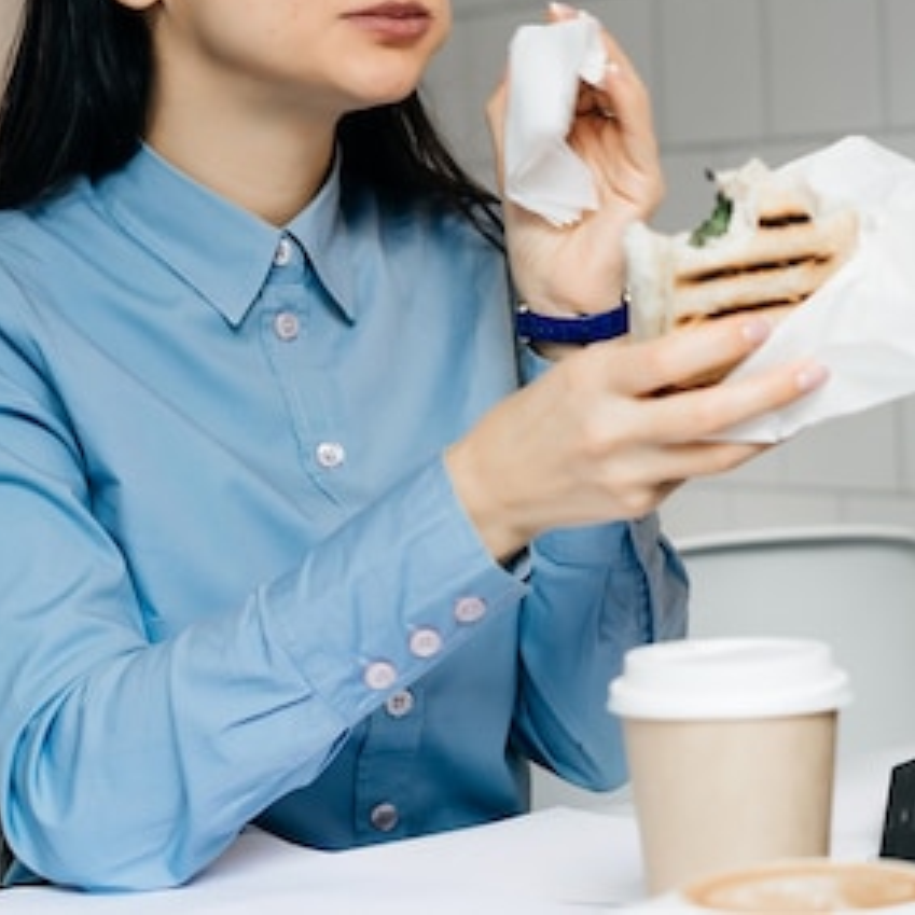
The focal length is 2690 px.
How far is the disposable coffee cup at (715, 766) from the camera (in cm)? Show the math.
Endpoints: (683, 639), (683, 890)
True size: about 9.2 cm
Apparent size = 890 - 639 = 251 px
Depth = focal length * true size / apparent size = 2690 * 9.2 / 251 = 98.6 cm
